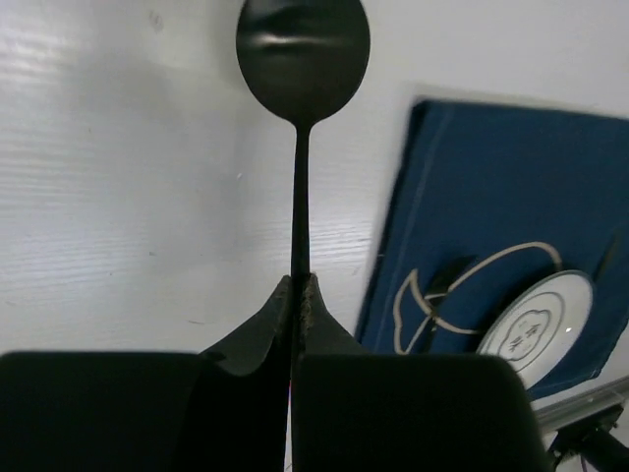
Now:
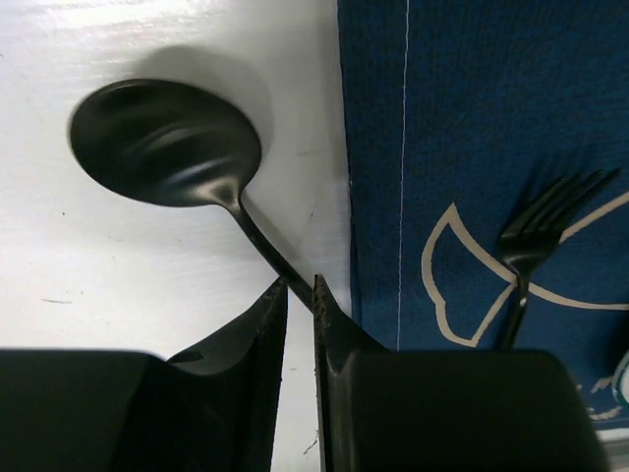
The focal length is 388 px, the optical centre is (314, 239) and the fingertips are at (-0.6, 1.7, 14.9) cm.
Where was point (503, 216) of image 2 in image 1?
[430, 277]
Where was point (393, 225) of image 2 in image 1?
[391, 278]
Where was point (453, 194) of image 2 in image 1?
[417, 263]
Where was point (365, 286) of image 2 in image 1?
[370, 315]
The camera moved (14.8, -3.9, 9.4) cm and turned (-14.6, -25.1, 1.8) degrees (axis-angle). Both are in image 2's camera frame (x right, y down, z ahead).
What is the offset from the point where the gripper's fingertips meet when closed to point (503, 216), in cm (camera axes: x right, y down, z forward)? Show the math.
In image 1: (430, 277)
Lens distortion: small
Without the rotation = (430, 277) rotated by (14.6, 25.1, -1.8) degrees = (664, 164)
Disparity in x = 664 − 503 = 161 px
Pixels from centre = 664 − 314 = 350 px
Depth = (focal length × move right − pixels from centre × move ahead) ÷ disparity = (388 × 14.8 − 350 × 9.4) ÷ 161 = (5742.4 − 3290) ÷ 161 = 2452.4 ÷ 161 = 15.2 cm
Right of the camera = (x − centre x) × depth ÷ focal length = (503 − 314) × 15.2 ÷ 388 = 7.4 cm
Down from the camera = (y − centre y) × depth ÷ focal length = (216 − 239) × 15.2 ÷ 388 = -0.9 cm
Offset = (right, down, depth) − fingertips = (7.4, -0.9, 15.2) − (-0.6, 1.7, 14.9) = (8.0, -2.6, 0.3) cm
If I closed now, would that point be between the fingertips? no
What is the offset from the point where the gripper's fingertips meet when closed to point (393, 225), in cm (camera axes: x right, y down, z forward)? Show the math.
In image 1: (391, 278)
Lens distortion: small
Without the rotation = (391, 278) rotated by (14.6, 25.1, -1.8) degrees = (602, 168)
Disparity in x = 602 − 393 = 209 px
Pixels from centre = 602 − 314 = 288 px
Depth = (focal length × move right − pixels from centre × move ahead) ÷ disparity = (388 × 14.8 − 288 × 9.4) ÷ 209 = (5742.4 − 2707.2) ÷ 209 = 3035.2 ÷ 209 = 14.5 cm
Right of the camera = (x − centre x) × depth ÷ focal length = (393 − 314) × 14.5 ÷ 388 = 3.0 cm
Down from the camera = (y − centre y) × depth ÷ focal length = (225 − 239) × 14.5 ÷ 388 = -0.5 cm
Offset = (right, down, depth) − fingertips = (3.0, -0.5, 14.5) − (-0.6, 1.7, 14.9) = (3.6, -2.2, -0.4) cm
If I closed now, would that point be between the fingertips? maybe
